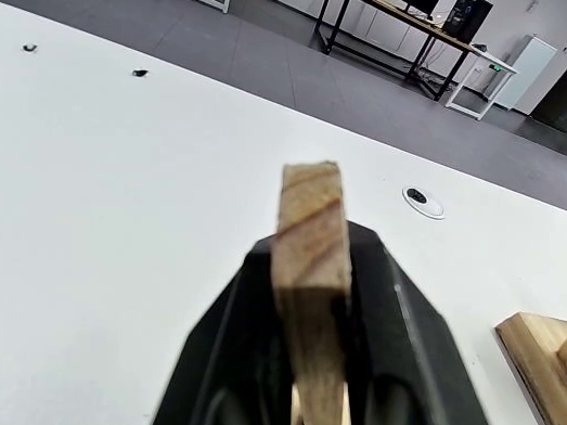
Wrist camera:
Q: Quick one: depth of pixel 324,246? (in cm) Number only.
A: 6.1
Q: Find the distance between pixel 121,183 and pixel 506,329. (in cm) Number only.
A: 35.0
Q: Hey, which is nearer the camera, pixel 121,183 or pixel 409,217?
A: pixel 121,183
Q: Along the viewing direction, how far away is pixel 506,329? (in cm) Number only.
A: 28.3
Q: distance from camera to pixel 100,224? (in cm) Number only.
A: 22.8
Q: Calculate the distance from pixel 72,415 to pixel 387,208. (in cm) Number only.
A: 35.3
